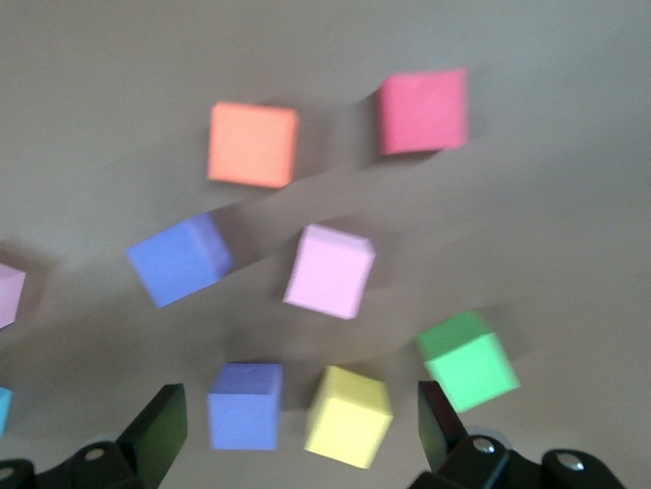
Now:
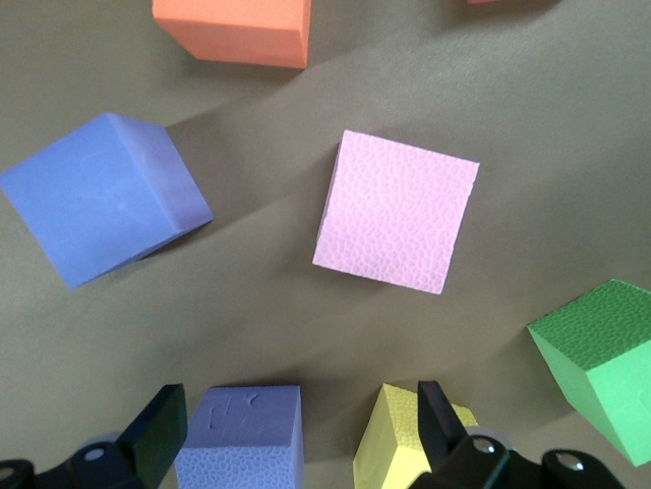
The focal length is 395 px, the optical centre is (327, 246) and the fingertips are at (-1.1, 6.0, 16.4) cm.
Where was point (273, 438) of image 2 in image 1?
[262, 392]
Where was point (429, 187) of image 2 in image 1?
[348, 264]
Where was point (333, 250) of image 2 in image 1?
[296, 294]
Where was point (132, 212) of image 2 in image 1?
[193, 270]
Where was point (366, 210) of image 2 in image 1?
[315, 273]
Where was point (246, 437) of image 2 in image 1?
[247, 390]
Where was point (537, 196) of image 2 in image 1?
[422, 260]
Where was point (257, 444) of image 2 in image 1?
[253, 395]
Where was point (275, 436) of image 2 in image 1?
[263, 391]
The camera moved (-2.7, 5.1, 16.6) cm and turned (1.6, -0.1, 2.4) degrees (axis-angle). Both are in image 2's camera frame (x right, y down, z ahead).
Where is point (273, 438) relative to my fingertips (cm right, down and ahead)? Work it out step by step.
In image 1: (262, 392)
Lens distortion: small
Corrected for the turn = (262, 392) rotated by (-1.6, 0.1, -2.4) degrees = (268, 407)
Disparity in y = 407 - 438 = -31 px
Pixels from centre = 407 - 246 = 161 px
Depth = (focal length * move down - pixels from centre * move ahead) / disparity = (395 * 5.1 - 161 * 16.6) / (-31) = (2014.5 - 2672.6) / (-31) = -658.1 / (-31) = 21.2 cm
Right of the camera = (x - centre x) * depth / focal length = (273 - 327) * 21.2 / 395 = -2.9 cm
Down from the camera = (y - centre y) * depth / focal length = (438 - 246) * 21.2 / 395 = 10.3 cm
From the fingertips = (right, down, depth) - fingertips = (-2.9, 10.3, 21.2) - (-1.1, 6.0, 16.4) = (-1.8, 4.3, 4.8) cm
Would the fingertips close on that exact spot? no
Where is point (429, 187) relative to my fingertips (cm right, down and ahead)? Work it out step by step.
In image 1: (348, 264)
Lens distortion: small
Corrected for the turn = (348, 264) rotated by (-1.6, 0.1, -2.4) degrees = (350, 274)
Disparity in y = 274 - 187 = 87 px
Pixels from centre = 274 - 246 = 28 px
Depth = (focal length * move down - pixels from centre * move ahead) / disparity = (395 * 5.1 - 28 * 16.6) / 87 = (2014.5 - 464.8) / 87 = 1549.7 / 87 = 17.8 cm
Right of the camera = (x - centre x) * depth / focal length = (429 - 327) * 17.8 / 395 = 4.6 cm
Down from the camera = (y - centre y) * depth / focal length = (187 - 246) * 17.8 / 395 = -2.7 cm
From the fingertips = (right, down, depth) - fingertips = (4.6, -2.7, 17.8) - (-1.1, 6.0, 16.4) = (5.7, -8.7, 1.4) cm
Would the fingertips close on that exact spot? no
